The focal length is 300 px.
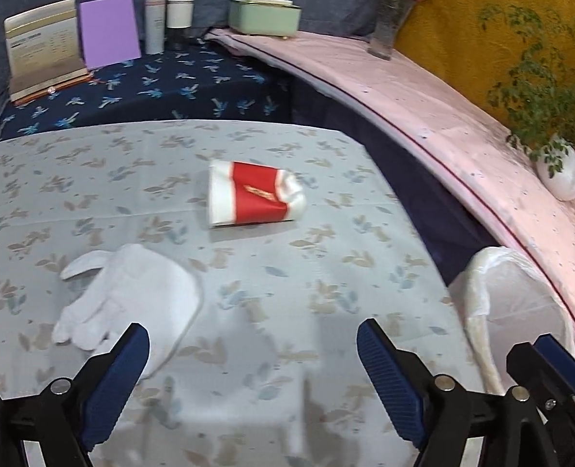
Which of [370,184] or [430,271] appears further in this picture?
[370,184]

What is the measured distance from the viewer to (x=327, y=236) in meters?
0.291

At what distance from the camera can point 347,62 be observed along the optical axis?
2.318 feet

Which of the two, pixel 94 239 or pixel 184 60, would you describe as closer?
pixel 94 239

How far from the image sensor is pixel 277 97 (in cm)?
72.8

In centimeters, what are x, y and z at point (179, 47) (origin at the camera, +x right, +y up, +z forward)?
(-32.3, 59.6, 76.7)

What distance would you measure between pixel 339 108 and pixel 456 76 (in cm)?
61.6

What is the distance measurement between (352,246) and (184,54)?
0.788 m

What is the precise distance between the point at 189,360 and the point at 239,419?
0.055m

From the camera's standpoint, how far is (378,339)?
0.098 meters

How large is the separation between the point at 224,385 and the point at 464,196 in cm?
41.6

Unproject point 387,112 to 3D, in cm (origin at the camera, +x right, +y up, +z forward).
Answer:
(18.0, 20.9, 47.2)

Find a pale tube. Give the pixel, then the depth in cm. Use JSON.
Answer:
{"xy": [155, 23], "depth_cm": 64.5}

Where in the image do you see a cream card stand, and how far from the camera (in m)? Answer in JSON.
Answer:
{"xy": [44, 45], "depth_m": 0.461}

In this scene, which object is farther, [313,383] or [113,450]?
[313,383]

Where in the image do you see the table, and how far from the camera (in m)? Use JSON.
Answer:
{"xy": [7, 198], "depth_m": 0.238}

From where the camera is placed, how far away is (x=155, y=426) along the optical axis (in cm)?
14.9

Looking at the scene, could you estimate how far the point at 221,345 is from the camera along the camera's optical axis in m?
0.199

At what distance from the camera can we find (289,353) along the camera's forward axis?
20.6cm

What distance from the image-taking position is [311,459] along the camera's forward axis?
0.513 feet
